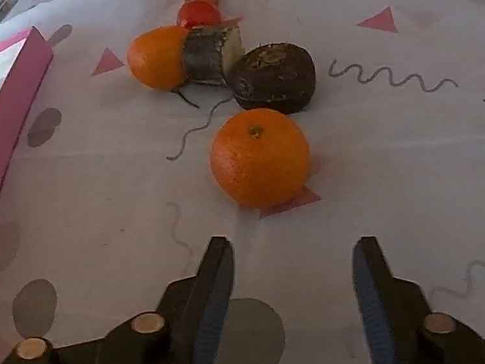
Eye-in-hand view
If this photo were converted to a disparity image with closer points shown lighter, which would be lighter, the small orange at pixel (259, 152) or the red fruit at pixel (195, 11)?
the small orange
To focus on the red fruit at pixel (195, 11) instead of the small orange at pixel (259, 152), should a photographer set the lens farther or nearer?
farther
